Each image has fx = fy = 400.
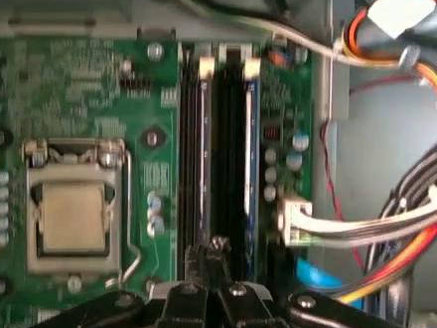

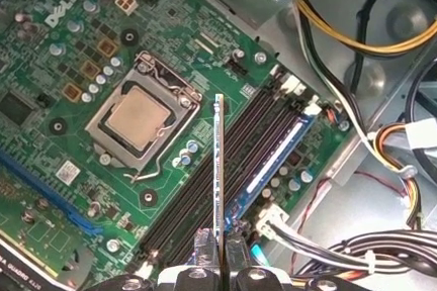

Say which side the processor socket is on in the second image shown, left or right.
left

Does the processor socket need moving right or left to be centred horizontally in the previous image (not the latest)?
right

